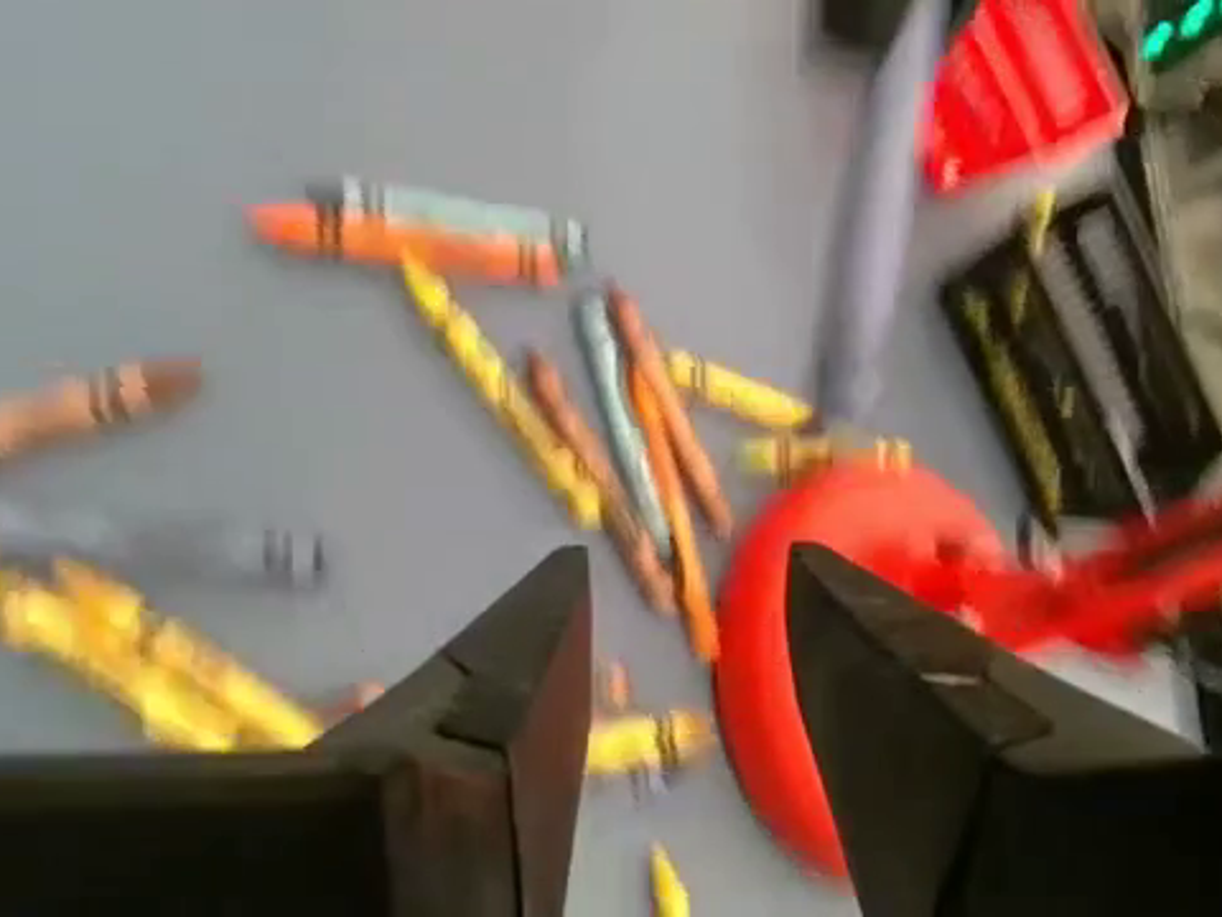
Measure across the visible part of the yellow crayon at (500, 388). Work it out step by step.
Real size ≈ 9.7 cm
Edges: (400, 255), (600, 522)
Size in pixels = √((600 - 400)² + (522 - 255)²) = 334 px
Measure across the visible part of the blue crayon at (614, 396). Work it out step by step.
Real size ≈ 8.5 cm
Edges: (585, 293), (656, 546)
Size in pixels = √((656 - 585)² + (546 - 293)²) = 263 px
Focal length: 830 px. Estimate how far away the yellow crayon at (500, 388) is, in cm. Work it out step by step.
Distance from the camera = focal length × real size / size in pixels = 830 × 9.7 / 334 = 24.1 cm
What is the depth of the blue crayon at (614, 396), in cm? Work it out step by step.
Distance from the camera = focal length × real size / size in pixels = 830 × 8.5 / 263 = 26.8 cm
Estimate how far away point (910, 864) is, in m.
0.072
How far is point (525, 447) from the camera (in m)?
0.248
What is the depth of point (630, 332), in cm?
27.5
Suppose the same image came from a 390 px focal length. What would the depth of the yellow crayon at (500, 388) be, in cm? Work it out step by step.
Distance from the camera = focal length × real size / size in pixels = 390 × 9.7 / 334 = 11.3 cm
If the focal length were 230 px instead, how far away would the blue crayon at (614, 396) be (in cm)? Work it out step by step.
Distance from the camera = focal length × real size / size in pixels = 230 × 8.5 / 263 = 7.4 cm
